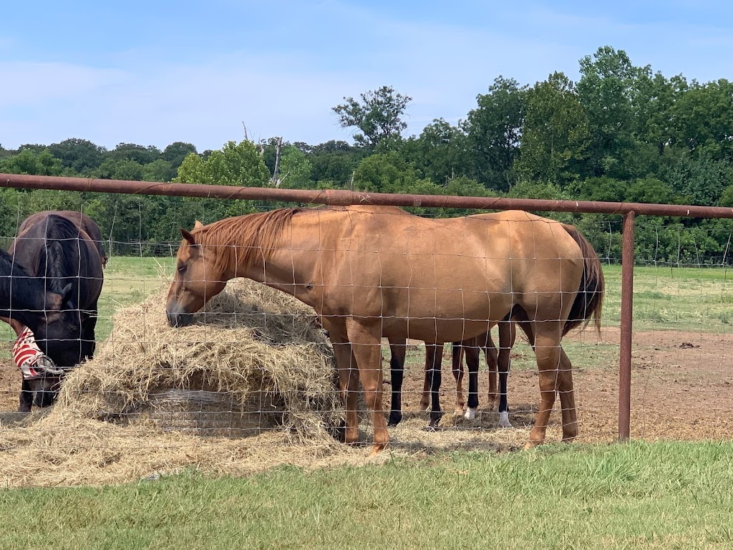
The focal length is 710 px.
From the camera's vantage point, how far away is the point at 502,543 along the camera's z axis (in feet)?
10.9

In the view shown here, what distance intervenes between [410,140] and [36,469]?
64030 millimetres

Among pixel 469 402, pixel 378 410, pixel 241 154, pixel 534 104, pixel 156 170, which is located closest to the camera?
pixel 378 410

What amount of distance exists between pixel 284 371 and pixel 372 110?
70531mm

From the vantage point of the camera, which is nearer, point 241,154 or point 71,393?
point 71,393

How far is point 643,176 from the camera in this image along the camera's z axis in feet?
168

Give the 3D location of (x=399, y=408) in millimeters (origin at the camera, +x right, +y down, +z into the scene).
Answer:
(307, 1232, 6590)

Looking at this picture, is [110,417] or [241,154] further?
[241,154]

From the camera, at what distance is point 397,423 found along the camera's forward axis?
639 centimetres

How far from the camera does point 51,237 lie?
702cm

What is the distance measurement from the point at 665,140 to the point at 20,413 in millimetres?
58078

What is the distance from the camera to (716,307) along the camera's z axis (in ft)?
53.6

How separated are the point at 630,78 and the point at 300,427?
62369 millimetres

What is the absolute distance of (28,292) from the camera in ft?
20.1

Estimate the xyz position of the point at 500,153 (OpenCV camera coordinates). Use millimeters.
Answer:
(11473, -10371, 61062)

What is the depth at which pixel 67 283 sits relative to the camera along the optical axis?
6.49 metres

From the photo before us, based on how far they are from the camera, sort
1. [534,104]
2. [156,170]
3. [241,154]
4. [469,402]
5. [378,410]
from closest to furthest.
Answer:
[378,410], [469,402], [241,154], [534,104], [156,170]

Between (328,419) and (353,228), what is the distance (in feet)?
5.02

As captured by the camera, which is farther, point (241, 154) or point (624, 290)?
point (241, 154)

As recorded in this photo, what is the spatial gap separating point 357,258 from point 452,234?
0.78 metres

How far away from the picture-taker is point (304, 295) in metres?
5.35

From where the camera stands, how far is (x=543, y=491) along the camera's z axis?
4.06m

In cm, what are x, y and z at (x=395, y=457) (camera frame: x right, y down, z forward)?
(20, 128, 499)
